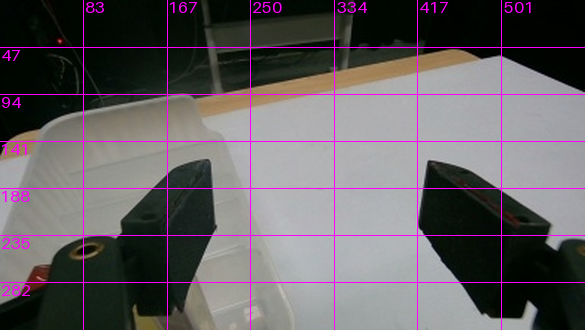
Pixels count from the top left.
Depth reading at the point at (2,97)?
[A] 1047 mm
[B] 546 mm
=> [A]
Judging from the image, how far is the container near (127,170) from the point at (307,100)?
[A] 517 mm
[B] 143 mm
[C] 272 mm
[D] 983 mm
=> [C]
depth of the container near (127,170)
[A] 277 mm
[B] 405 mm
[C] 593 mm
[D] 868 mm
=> [A]
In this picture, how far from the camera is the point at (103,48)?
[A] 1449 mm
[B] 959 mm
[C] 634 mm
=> [A]
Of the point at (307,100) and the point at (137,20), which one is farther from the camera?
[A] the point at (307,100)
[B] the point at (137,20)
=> [B]
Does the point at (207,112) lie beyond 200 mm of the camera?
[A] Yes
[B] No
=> [A]
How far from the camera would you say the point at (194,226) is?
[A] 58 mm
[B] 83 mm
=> [B]
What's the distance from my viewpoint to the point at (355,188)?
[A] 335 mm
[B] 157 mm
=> [A]
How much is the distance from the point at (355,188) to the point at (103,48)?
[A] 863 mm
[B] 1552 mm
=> [B]
